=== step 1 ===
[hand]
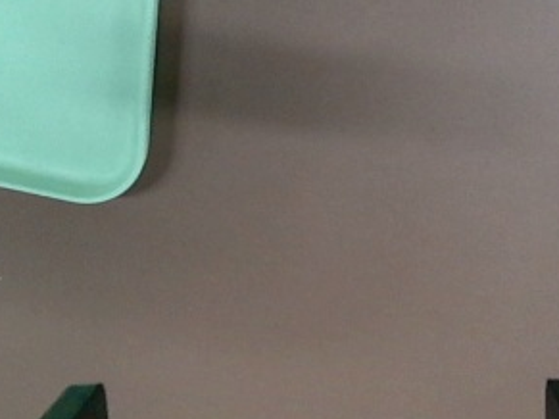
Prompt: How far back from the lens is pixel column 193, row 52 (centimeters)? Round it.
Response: Around 34 cm

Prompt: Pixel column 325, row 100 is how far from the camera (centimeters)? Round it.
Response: Around 34 cm

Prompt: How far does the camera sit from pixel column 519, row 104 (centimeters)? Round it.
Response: Around 32 cm

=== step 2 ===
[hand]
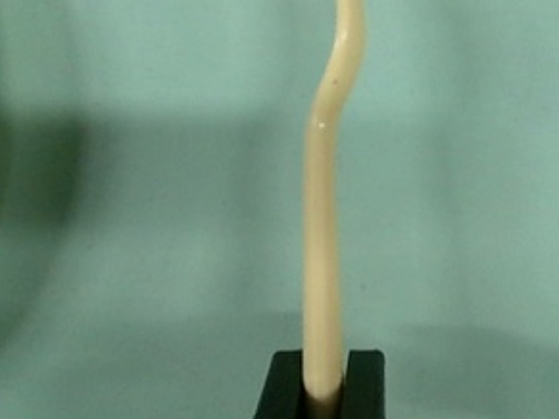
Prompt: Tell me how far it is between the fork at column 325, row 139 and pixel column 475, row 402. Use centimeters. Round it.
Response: Around 8 cm

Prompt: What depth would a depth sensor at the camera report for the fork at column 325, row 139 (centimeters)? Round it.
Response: Around 16 cm

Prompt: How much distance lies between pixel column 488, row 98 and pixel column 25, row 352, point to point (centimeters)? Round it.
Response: Around 14 cm

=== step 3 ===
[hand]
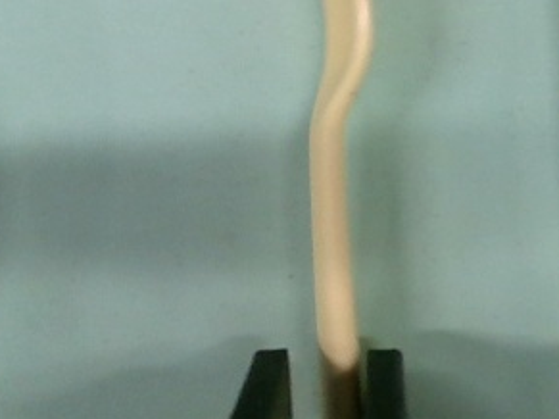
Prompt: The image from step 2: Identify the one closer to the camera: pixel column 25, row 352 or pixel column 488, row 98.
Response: Pixel column 488, row 98

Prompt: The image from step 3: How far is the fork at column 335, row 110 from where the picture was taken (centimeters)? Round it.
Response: Around 16 cm

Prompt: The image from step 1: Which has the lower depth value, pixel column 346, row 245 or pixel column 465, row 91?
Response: Pixel column 465, row 91

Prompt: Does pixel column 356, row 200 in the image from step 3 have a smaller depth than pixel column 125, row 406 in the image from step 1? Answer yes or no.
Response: Yes

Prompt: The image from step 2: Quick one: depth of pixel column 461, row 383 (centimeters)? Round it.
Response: Around 19 cm

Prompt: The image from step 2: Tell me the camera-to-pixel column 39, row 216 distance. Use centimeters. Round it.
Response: Around 21 cm

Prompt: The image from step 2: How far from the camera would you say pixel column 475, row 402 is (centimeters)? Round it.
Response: Around 19 cm

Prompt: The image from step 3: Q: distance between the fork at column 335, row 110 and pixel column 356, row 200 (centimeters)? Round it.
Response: Around 2 cm

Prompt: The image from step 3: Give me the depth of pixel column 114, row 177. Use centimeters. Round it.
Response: Around 18 cm

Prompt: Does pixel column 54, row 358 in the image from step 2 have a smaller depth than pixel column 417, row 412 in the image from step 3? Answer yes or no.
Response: No

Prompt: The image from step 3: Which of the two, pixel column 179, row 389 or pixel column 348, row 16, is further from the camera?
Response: Pixel column 179, row 389

